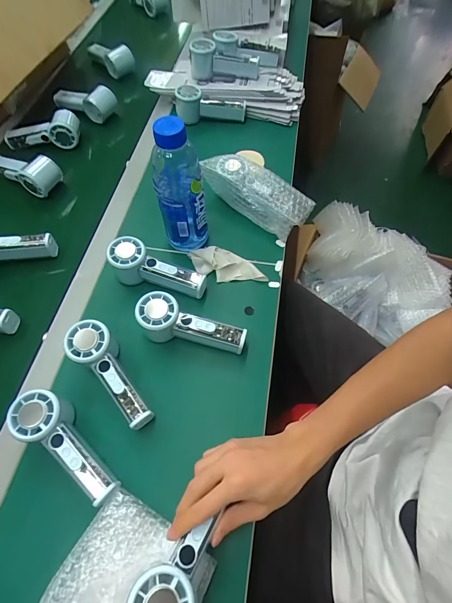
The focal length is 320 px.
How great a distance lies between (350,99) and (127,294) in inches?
60.35

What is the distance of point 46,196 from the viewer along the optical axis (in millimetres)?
617

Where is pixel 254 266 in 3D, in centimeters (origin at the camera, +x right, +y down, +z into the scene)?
(4.7, -5.7, 52.9)

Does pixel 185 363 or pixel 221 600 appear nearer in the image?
pixel 221 600

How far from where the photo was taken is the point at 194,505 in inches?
12.80

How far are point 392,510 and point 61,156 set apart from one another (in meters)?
0.849

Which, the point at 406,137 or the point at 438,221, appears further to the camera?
the point at 406,137

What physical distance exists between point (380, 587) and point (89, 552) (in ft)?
1.030

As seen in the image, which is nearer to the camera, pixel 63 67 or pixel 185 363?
pixel 185 363

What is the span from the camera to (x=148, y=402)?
1.451ft

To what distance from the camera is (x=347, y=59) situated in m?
1.269

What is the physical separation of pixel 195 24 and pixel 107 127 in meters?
0.337

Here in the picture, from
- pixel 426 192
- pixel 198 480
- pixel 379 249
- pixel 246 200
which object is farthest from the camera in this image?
pixel 426 192

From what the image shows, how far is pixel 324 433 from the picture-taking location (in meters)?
0.359

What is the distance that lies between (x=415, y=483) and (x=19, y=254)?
0.658m

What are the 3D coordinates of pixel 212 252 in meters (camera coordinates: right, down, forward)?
(-0.021, -0.081, 0.532)

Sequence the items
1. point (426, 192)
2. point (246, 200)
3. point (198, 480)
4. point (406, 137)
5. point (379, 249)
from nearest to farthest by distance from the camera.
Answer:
point (198, 480) < point (246, 200) < point (379, 249) < point (426, 192) < point (406, 137)

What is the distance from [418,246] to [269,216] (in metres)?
0.570

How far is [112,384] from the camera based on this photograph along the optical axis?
1.334ft

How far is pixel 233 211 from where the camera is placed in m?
0.592

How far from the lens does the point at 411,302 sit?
86.2cm

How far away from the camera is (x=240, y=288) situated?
521 mm

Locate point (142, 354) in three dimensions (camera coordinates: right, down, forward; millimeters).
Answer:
(-121, 77, 466)
